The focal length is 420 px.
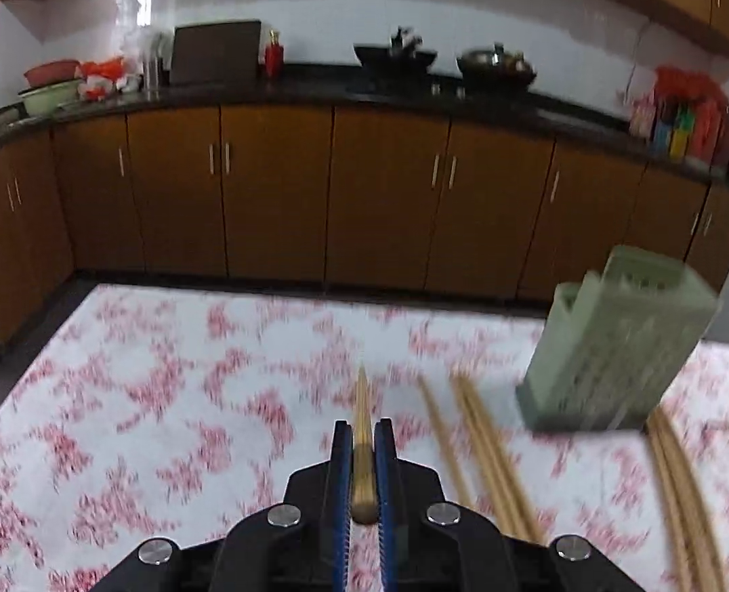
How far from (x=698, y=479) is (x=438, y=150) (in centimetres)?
122.8

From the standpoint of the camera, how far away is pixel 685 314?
0.770 feet

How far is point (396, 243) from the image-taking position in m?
1.486

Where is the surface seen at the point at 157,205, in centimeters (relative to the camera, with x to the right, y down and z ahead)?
(-76.4, -34.7, 139.5)

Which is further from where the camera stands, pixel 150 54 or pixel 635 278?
pixel 150 54

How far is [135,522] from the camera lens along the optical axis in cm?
20.3

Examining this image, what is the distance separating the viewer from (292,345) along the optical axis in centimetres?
36.5

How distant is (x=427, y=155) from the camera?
1.312 m

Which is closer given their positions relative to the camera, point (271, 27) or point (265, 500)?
point (265, 500)

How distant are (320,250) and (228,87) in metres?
0.728

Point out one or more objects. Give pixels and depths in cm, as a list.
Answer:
- lidded pot (495, 61): 130.1 cm
- dark countertop (297, 89): 130.8 cm
- black wok (397, 62): 130.6 cm

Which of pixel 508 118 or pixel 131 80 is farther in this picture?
pixel 131 80

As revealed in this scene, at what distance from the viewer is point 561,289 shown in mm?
286

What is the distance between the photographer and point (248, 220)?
1440 millimetres

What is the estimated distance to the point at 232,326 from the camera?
381mm

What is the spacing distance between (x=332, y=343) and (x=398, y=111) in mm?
1083

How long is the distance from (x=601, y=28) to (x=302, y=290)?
73.66 inches

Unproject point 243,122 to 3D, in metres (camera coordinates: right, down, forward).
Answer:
(-0.393, -0.576, 1.253)
